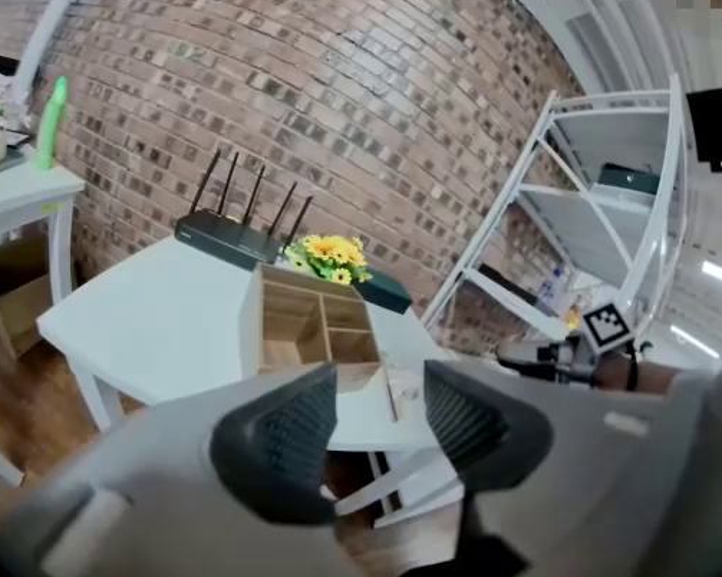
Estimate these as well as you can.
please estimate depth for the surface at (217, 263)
Roughly 43.2 cm
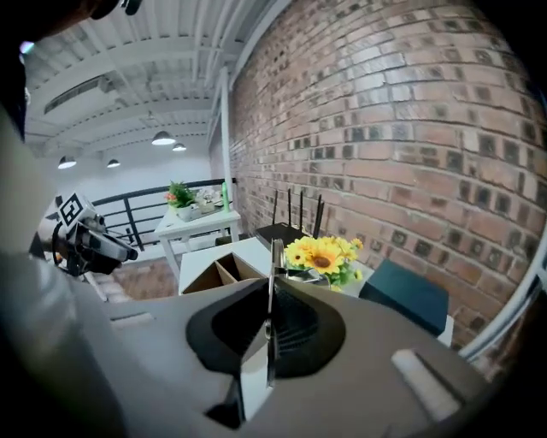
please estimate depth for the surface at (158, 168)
Roughly 369.6 cm
